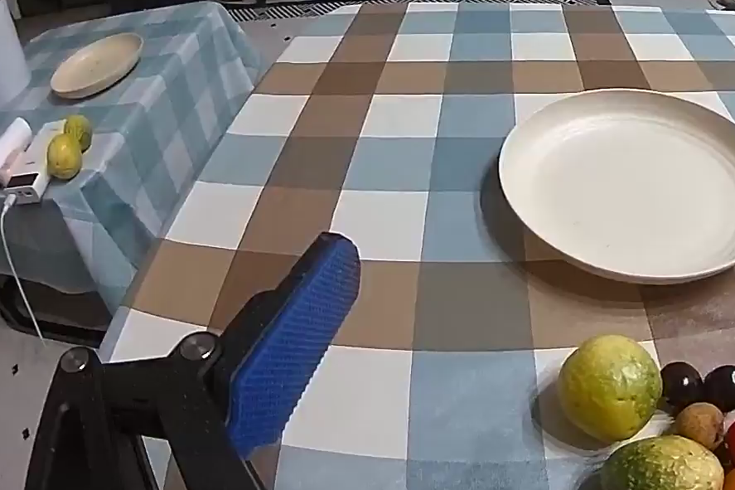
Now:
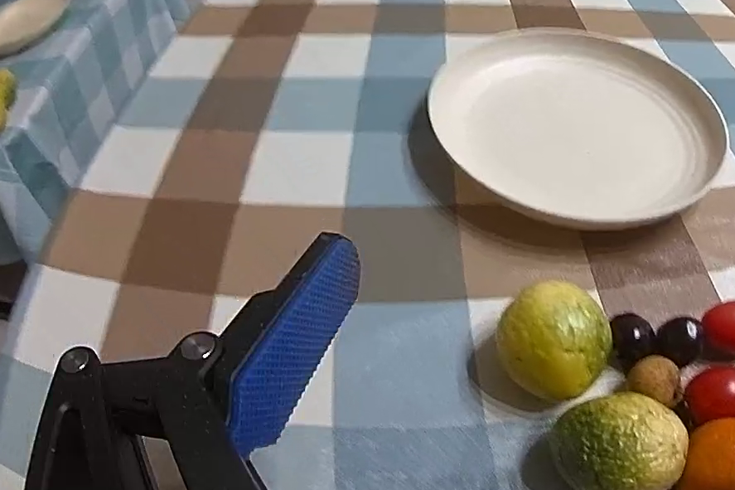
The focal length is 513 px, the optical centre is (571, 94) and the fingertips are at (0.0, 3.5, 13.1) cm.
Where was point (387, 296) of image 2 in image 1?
[459, 345]
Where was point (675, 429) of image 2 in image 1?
[712, 468]
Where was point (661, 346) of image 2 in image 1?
[707, 393]
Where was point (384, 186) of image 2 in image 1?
[458, 244]
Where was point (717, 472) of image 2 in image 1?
out of view
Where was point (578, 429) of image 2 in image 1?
[626, 466]
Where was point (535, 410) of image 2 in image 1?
[590, 449]
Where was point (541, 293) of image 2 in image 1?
[599, 346]
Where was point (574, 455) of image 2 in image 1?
[620, 489]
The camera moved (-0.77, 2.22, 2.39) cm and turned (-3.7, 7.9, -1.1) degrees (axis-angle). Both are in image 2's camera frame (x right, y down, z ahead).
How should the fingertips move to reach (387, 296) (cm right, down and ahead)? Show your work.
In image 1: (459, 345)
Lens distortion: too large to triangulate
Depth ≈ 25.2 cm
Right of the camera ≈ -10.1 cm
Down from the camera ≈ 11.1 cm
From the fingertips = (right, down, depth) - fingertips = (-10.1, 11.1, 25.2) - (0.0, 3.5, 13.1) = (-10.1, 7.6, 12.1) cm
Is that point where the fingertips would close? no
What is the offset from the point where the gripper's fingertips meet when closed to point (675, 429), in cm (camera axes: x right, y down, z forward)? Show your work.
In image 1: (712, 468)
Lens distortion: too large to triangulate
Depth ≈ 17.6 cm
Right of the camera ≈ 4.3 cm
Down from the camera ≈ 13.9 cm
From the fingertips = (right, down, depth) - fingertips = (4.3, 13.9, 17.6) - (0.0, 3.5, 13.1) = (4.3, 10.4, 4.5) cm
Is that point where the fingertips would close? no
